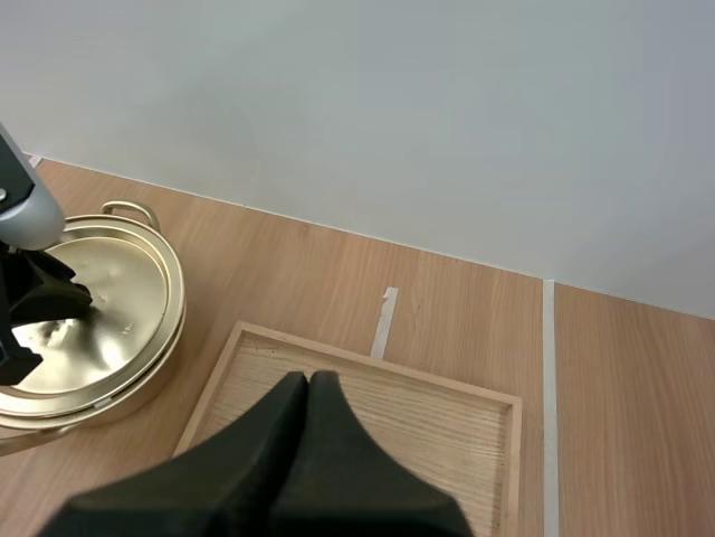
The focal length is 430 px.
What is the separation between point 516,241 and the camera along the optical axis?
0.44 meters

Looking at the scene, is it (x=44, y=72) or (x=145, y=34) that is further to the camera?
(x=44, y=72)

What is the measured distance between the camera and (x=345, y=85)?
0.34 meters

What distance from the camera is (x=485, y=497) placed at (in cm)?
33.9

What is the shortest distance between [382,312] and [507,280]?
0.14 m

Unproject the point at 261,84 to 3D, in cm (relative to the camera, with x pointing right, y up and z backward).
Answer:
(-8.2, 15.7, -35.9)

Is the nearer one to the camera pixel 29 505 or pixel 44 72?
pixel 29 505

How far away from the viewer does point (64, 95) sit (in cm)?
42.3

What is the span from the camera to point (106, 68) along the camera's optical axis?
38.4cm

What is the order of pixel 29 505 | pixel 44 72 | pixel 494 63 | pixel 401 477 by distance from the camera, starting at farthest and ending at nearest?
pixel 44 72 → pixel 29 505 → pixel 494 63 → pixel 401 477

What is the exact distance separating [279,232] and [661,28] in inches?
14.44

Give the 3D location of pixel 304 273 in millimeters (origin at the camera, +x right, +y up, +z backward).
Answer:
(-58, -1, -455)

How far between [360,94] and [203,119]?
0.523ft

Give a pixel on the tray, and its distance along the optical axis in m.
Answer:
(447, 408), 0.376 m

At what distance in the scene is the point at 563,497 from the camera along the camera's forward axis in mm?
351

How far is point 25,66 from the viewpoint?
40.5cm

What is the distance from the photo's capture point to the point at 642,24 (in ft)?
0.85

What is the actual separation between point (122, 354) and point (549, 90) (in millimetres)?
364
